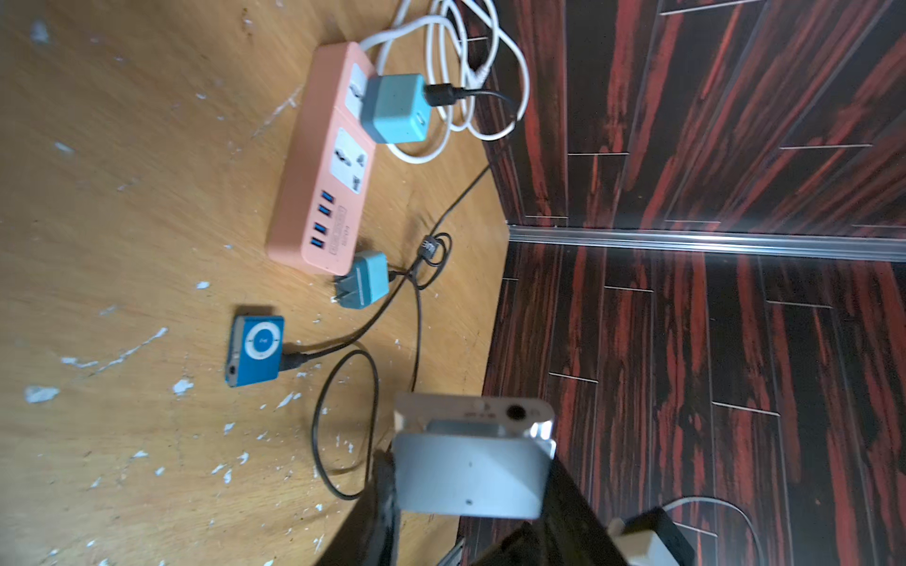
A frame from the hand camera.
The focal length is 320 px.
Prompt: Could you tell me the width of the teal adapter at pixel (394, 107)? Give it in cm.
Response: 5.3 centimeters

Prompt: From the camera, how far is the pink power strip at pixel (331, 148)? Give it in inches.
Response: 8.7 inches

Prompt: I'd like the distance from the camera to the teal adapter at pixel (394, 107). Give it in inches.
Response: 9.2 inches

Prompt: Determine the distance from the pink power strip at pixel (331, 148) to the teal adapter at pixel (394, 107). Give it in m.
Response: 0.055 meters

